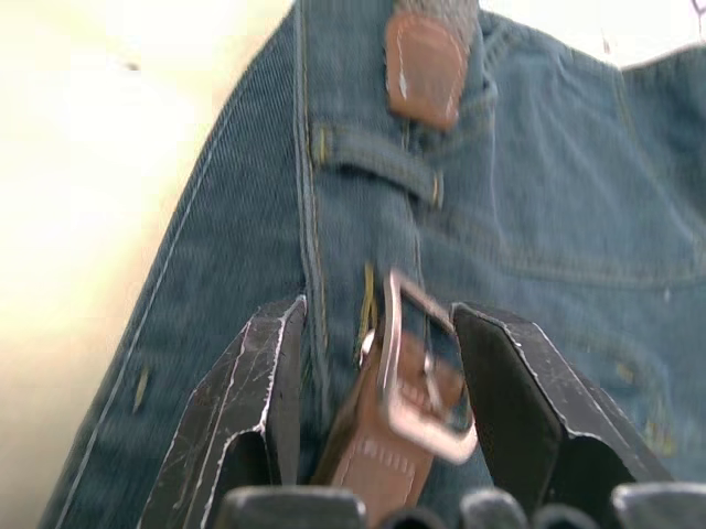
What's the camera's distance to the buckle at (426, 381) in cm? Roughly is fine. Tell me briefly. It's 11 cm away.
Range to the surface at (611, 457) in cm? Roughly is fine. Tell me briefly. Close to 6 cm.
Find the distance between the surface at (488, 69) and the camera. Use cm. Roughly is fine. Tell me briefly. 21 cm, roughly.
I need the actual distance from the surface at (398, 183) to the buckle at (426, 381), not the on-screen one. Use cm. Roughly is fine. Tell me briefly. Somewhere around 7 cm.
Please report the distance between the lens and the surface at (343, 217). Use cm. Roughly is fine. Tell me briefly. Roughly 13 cm from the viewpoint.
How far do you reckon the surface at (480, 136) is from the surface at (343, 217) in cm? Roughly is fine. Tell me briefly. Estimated: 8 cm.
Please report the distance between the lens and the surface at (480, 136). Use cm. Roughly is fine. Tell me briefly. The camera is 17 cm from the surface at (480, 136).
